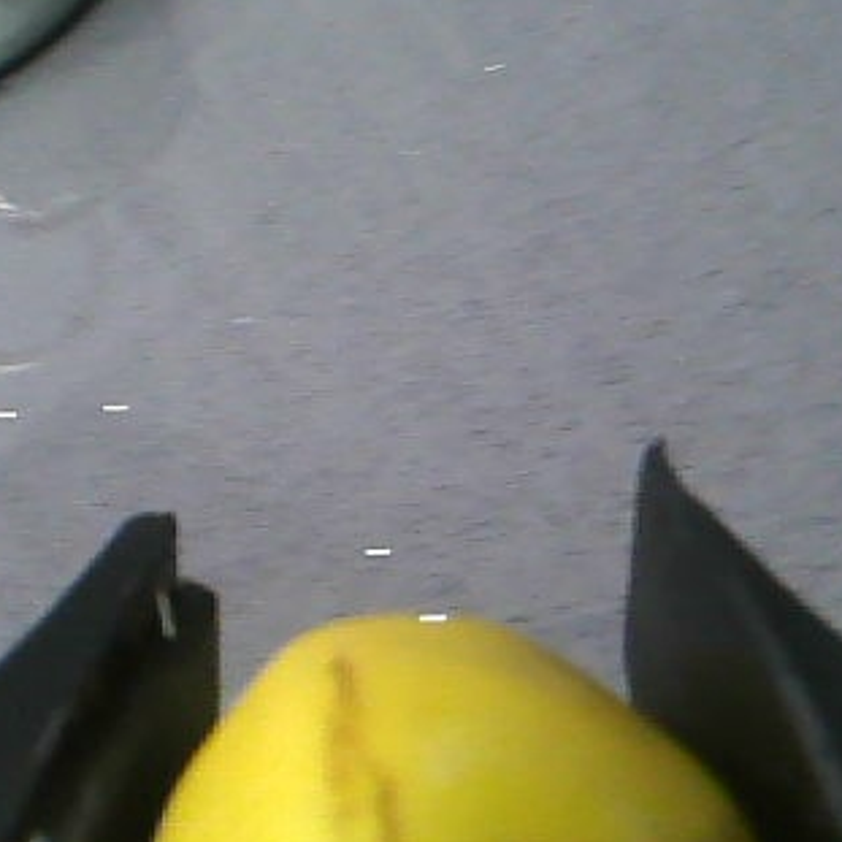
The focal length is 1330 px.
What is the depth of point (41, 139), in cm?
102.1
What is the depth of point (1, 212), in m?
0.96
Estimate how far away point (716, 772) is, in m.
0.09
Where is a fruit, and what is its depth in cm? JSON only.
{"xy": [412, 772], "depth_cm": 7.8}
